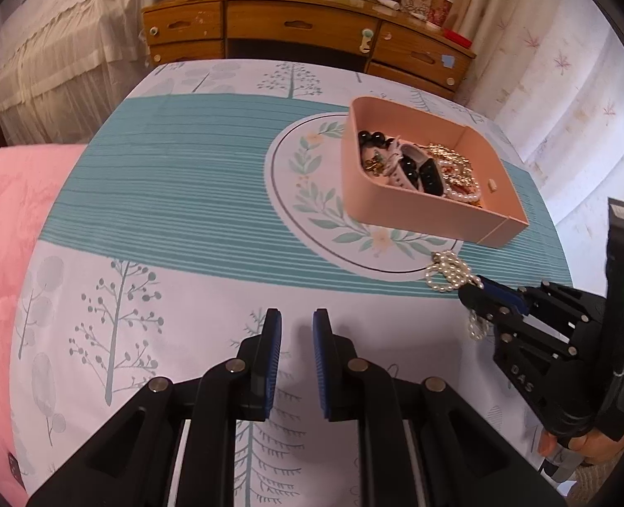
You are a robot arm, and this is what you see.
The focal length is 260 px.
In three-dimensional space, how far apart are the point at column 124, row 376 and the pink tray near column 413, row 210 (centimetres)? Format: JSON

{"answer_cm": 23.9}

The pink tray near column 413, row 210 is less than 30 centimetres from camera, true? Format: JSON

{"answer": true}

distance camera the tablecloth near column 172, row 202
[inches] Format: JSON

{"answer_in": 7.2}

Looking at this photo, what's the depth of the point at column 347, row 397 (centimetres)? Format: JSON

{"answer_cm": 6.9}

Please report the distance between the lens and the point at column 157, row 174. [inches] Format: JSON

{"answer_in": 7.6}

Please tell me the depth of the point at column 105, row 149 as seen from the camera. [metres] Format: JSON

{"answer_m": 0.199}

